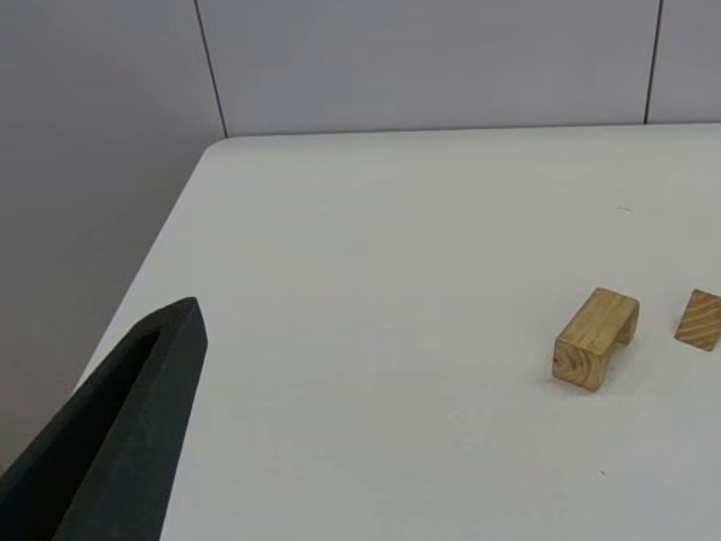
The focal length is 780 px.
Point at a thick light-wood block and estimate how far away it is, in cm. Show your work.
Pixel: (599, 329)
Edge pixels: (565, 380), (623, 295)
Size in the image = sqrt((623 - 565)**2 + (380 - 295)**2) = 103 px
Real size ~ 6.5 cm
Distance = focal length * real size / size in the image = 780 * 6.5 / 103 = 49.2 cm
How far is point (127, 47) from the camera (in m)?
0.684
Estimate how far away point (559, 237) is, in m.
0.587
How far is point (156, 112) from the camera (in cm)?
72.6
